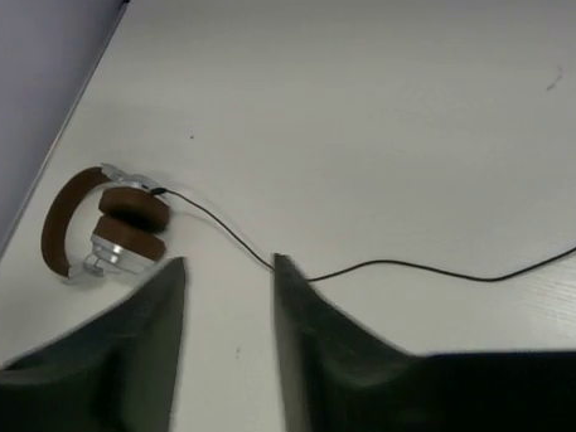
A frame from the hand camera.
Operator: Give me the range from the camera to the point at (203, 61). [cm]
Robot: Its depth is about 67.4 cm.
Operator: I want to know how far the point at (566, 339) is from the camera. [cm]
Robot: It's 38.5 cm away.
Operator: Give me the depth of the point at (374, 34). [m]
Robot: It's 0.569 m away.
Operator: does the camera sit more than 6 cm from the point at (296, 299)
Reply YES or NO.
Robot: YES
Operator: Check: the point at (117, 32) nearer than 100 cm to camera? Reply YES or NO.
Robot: YES
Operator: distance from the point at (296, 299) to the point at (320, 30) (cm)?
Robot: roughly 55.6 cm
